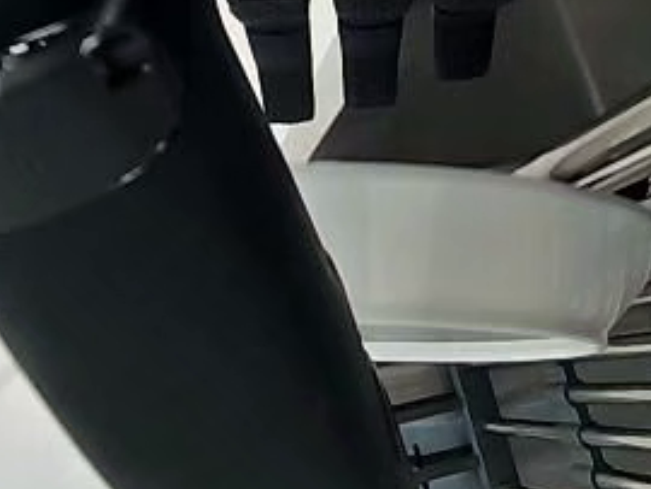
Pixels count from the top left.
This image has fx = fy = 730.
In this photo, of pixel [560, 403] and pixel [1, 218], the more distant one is pixel [560, 403].
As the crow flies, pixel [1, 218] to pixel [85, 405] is 2.2 cm.
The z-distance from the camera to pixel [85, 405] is 7.1 cm.
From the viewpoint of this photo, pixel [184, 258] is 6.4 cm away.
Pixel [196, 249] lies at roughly 6.3 cm from the camera.
